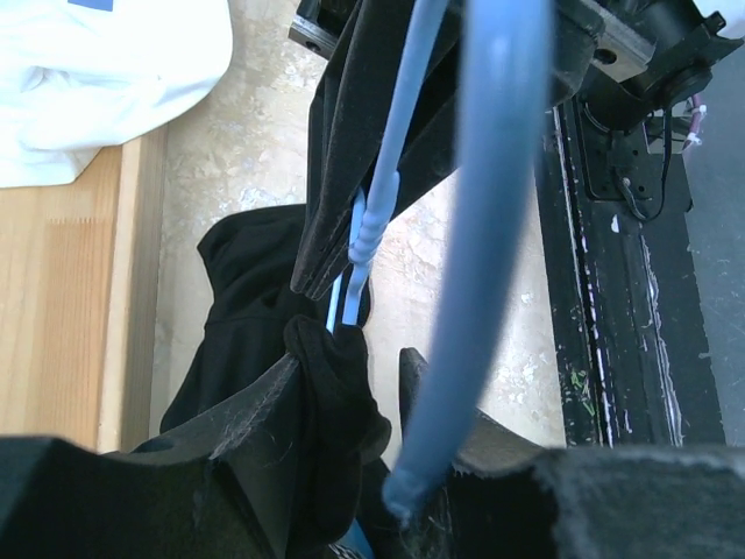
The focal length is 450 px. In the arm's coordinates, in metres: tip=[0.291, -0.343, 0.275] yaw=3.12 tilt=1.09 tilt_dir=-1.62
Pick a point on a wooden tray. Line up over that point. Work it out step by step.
Wooden tray: pixel (78, 241)
Spot straight below the gripper: (353, 359)
Offset right in the image: about -0.241 m
Offset up in the image: about 0.122 m
Image right, in the arm's axes = (cos(yaw), sin(yaw)) = (cos(3.12), sin(3.12)) = (-1.000, 0.022)
Image up, in the arm's axes = (-sin(yaw), cos(yaw)) = (-0.022, -1.000)
Move = offset right * image right + offset up * image up = -0.241 * (-1.000, 0.022) + 0.122 * (-0.022, -1.000) = (0.238, -0.127) m
Goal = tip + move = (0.291, -0.343) + (0.238, -0.127) = (0.529, -0.470) m
Length of the move = sqrt(0.238^2 + (-0.127)^2) = 0.270 m
Already lined up (within 0.02 m)? 0.270 >= 0.02, so no
